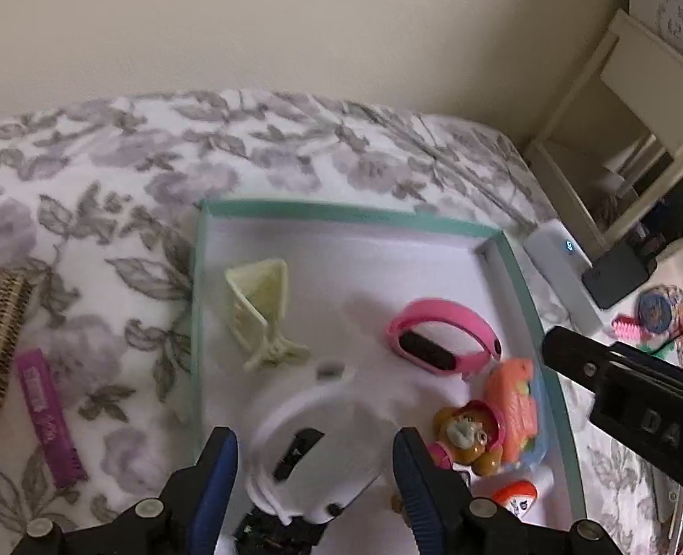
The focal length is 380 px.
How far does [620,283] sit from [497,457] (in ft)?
0.680

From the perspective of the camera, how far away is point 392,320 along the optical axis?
0.247m

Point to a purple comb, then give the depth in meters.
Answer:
[49,416], 0.146 meters

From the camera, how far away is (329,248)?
0.266 metres

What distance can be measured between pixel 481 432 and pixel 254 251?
0.178 metres

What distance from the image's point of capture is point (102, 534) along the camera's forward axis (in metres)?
0.055

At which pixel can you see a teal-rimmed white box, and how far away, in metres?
(198, 311), 0.186 metres

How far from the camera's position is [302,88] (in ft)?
1.308

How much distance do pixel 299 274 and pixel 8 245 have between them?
0.221 m

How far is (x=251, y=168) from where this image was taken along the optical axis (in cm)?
29.5

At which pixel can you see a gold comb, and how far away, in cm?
(0, 342), 14.9 cm

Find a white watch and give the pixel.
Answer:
(314,447)

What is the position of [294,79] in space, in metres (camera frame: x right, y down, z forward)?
(-0.048, -0.227, 0.387)

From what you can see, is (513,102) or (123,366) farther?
(513,102)

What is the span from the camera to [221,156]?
295 mm

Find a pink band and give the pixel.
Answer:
[441, 336]

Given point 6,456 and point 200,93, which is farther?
point 200,93

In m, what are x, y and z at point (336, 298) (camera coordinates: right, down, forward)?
(-0.003, 0.014, 0.244)

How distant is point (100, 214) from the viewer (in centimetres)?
23.4

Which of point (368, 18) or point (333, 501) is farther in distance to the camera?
point (368, 18)

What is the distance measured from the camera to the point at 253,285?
7.00 inches

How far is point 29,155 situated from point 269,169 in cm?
23.1
